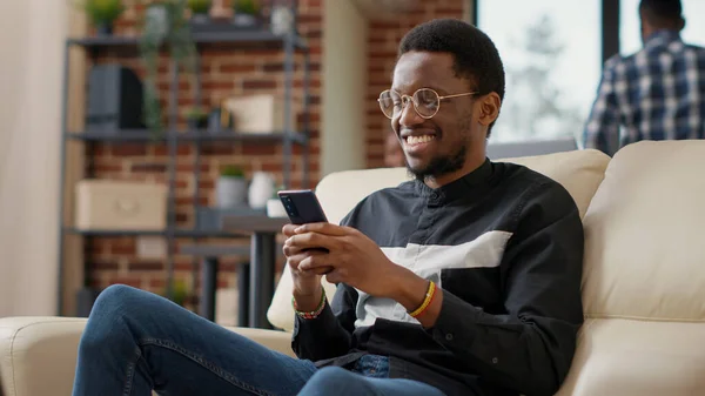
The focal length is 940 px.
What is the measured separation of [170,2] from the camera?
4902 millimetres

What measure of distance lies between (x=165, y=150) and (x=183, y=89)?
353mm

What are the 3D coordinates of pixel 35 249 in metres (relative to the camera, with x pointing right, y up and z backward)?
(-1.68, -0.27, -4.96)

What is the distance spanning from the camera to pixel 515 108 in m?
5.93

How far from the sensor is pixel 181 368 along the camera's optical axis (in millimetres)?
1512

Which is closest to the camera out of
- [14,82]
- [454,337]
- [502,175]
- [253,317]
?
[454,337]

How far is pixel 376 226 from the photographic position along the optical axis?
1776 millimetres

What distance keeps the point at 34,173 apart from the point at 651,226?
4.02 m

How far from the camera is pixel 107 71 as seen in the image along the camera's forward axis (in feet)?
16.4

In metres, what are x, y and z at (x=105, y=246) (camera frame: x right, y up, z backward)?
(-1.38, -0.27, -5.25)

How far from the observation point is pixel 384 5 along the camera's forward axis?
225 inches

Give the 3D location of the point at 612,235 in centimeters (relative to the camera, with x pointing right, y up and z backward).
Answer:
(45, -6, -161)

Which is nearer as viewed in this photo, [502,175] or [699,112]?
[502,175]

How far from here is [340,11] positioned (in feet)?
17.6

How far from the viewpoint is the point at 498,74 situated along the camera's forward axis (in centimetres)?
170

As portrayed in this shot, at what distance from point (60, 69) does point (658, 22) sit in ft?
10.4

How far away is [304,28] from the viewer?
502 centimetres

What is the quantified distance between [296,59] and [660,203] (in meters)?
3.59

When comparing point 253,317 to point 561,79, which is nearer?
point 253,317

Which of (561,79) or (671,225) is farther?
(561,79)

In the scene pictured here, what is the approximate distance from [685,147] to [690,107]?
75.6 inches

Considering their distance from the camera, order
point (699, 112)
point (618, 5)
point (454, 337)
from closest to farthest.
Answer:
point (454, 337) → point (699, 112) → point (618, 5)

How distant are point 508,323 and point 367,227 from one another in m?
0.44
